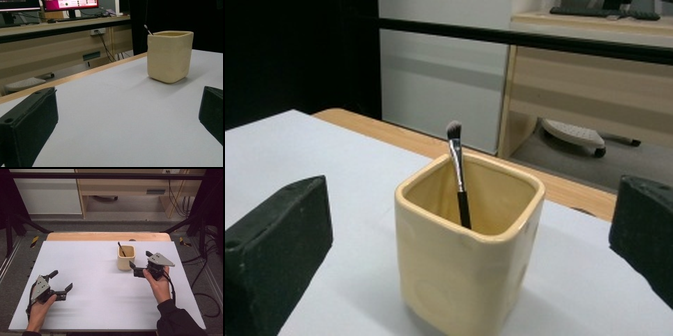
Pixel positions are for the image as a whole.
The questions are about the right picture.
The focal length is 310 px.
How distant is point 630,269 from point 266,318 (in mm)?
309

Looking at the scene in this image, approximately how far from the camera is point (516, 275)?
20.2 centimetres

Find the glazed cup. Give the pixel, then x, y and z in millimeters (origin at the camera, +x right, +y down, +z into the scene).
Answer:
[466, 258], at (9, 49, 166)

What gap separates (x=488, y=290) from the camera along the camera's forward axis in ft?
0.575

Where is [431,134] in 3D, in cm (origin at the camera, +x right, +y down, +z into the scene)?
(-10.3, -20.0, 178.0)

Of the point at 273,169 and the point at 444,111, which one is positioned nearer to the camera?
the point at 273,169

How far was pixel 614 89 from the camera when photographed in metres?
1.189

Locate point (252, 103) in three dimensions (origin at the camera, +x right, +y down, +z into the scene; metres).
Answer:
(-0.712, -0.236, 1.082)

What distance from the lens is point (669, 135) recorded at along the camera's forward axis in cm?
115.8

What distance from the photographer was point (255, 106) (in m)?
1.095

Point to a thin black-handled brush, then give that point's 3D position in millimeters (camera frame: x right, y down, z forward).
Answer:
(463, 206), at (11, 28, 225)

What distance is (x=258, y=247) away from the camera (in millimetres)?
60

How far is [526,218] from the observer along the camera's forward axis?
17.3 cm

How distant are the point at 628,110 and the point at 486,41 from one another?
24.74 inches

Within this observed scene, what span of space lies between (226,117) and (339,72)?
0.502m

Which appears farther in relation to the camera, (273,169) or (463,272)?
(273,169)

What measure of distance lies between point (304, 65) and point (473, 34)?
68.4 centimetres

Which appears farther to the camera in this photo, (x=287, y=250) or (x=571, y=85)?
(x=571, y=85)

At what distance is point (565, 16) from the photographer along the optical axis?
4.299ft
